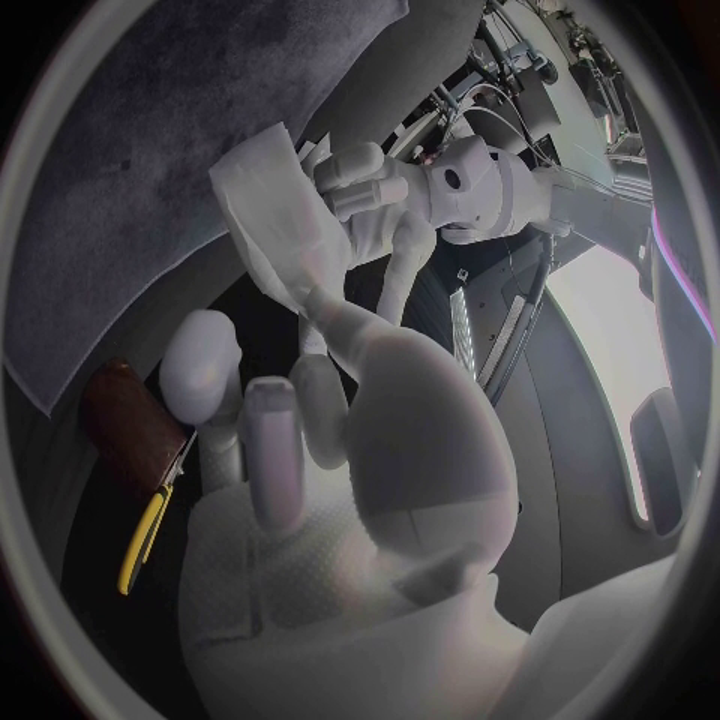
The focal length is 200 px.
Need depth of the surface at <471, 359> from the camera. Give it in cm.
184.0 cm.

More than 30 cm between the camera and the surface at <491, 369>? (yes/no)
Yes.

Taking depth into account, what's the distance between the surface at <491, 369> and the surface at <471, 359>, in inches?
54.0 in.

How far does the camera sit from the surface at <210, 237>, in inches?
7.2 in.

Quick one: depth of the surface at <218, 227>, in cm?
18.2 cm.

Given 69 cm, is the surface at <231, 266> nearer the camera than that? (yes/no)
Yes.

